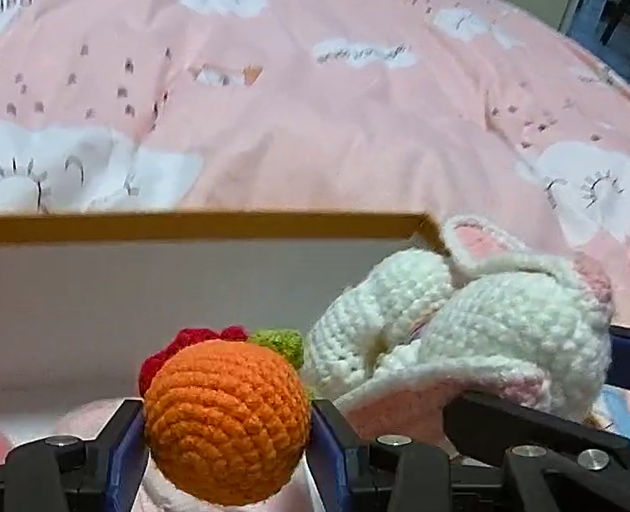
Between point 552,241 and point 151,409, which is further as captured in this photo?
point 552,241

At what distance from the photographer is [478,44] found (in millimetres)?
988

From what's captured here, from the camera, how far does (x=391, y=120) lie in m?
0.56

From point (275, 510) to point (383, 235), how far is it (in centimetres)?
16.0

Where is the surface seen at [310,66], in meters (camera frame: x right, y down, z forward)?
(-0.003, -0.245, 0.781)

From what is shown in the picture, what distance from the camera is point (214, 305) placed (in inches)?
12.68

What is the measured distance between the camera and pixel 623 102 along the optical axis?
963mm

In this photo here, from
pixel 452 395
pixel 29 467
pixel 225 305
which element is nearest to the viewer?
pixel 29 467

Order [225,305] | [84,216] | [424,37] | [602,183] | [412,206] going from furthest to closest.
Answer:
[424,37] → [602,183] → [412,206] → [225,305] → [84,216]

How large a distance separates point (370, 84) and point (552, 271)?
2.059ft

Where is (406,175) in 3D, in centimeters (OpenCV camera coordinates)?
(7.3, -6.3, 48.4)

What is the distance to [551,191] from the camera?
594 millimetres

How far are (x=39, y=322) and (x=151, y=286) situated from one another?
0.06 metres

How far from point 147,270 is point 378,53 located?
2.212 feet

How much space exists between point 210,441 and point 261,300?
209 mm

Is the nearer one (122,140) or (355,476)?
(355,476)

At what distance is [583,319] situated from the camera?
0.15 m

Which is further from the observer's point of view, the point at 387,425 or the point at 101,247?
the point at 101,247

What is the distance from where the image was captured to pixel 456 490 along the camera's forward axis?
94mm

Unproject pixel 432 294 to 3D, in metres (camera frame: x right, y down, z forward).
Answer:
(0.036, 0.011, 0.187)

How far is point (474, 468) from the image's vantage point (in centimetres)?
10.0

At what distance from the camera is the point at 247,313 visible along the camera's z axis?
0.34 m

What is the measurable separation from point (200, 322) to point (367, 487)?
0.23 meters
